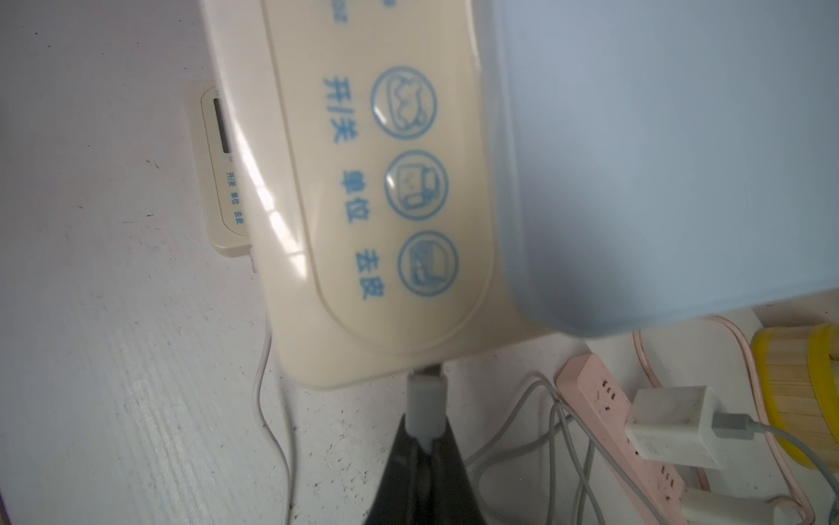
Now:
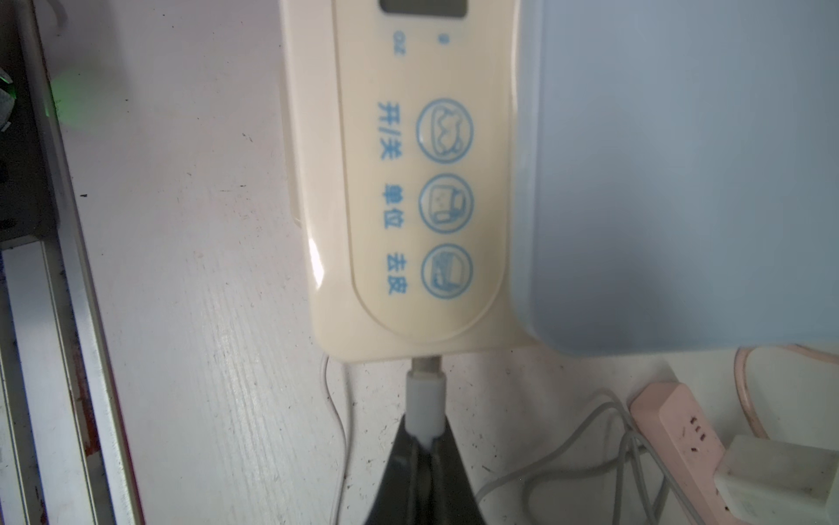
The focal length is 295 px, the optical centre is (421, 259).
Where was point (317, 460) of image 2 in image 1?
[258, 496]
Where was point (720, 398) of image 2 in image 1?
[625, 362]
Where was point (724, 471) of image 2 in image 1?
[631, 421]
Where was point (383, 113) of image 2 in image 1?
moved
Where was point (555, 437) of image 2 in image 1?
[495, 422]
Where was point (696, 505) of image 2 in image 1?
[614, 456]
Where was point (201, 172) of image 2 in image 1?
[95, 204]
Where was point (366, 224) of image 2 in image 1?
moved
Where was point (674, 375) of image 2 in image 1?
[588, 347]
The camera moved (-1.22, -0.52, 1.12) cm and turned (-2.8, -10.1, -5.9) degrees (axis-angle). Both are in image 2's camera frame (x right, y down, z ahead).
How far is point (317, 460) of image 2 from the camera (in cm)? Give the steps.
Same point in image 1: (258, 496)
Lens distortion: small, but non-square pixels can throw off triangulation
Depth ≈ 19.9 cm
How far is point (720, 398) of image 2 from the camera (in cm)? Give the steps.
Same point in image 1: (625, 362)
Lens distortion: small, but non-square pixels can throw off triangulation
Depth ≈ 26.9 cm
